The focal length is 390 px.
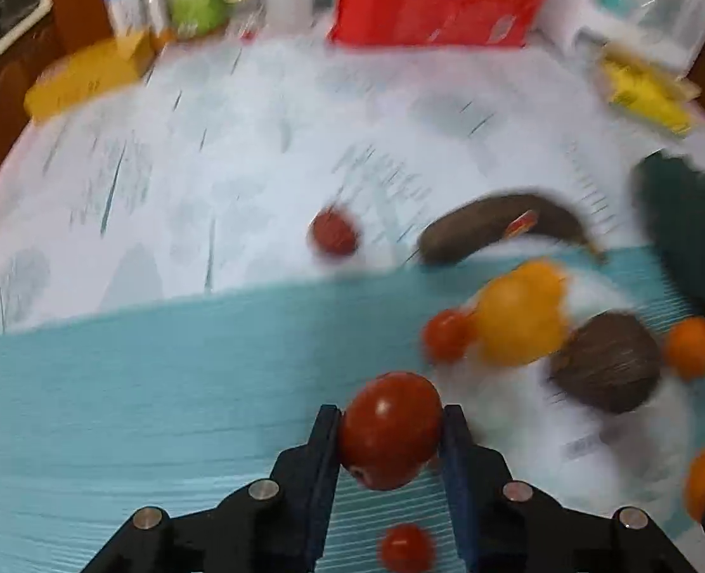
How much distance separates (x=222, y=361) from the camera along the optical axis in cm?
21.8

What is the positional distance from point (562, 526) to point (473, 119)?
36.5cm

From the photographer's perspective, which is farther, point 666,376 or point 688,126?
point 688,126

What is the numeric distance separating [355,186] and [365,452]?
0.737ft

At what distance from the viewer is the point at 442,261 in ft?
0.796

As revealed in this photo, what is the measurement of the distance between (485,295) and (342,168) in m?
0.158

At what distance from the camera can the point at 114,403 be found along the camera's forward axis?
0.201 metres

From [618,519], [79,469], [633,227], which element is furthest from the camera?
[633,227]

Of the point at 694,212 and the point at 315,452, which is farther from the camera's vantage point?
the point at 694,212

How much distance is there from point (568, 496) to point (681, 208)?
0.329 meters

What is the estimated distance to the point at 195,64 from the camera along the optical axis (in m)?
0.405

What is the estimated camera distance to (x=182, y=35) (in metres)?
0.425

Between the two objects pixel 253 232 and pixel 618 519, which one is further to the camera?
pixel 253 232

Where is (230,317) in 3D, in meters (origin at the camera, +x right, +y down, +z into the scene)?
(-0.076, 0.018, 0.233)

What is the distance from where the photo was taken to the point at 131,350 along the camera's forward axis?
8.63 inches

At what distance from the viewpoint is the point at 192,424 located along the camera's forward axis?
0.651 ft

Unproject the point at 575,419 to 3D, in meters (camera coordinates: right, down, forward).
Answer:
(0.136, 0.080, 0.201)

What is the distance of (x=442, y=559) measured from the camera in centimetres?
16.3

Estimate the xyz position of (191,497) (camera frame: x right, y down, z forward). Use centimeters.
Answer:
(-9.1, 11.2, 17.7)

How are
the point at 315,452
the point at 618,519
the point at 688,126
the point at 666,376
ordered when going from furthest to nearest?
1. the point at 688,126
2. the point at 666,376
3. the point at 315,452
4. the point at 618,519

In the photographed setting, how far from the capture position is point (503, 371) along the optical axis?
8.55 inches

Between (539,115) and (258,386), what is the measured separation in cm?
38.2

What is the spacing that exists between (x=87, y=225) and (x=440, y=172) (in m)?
0.297
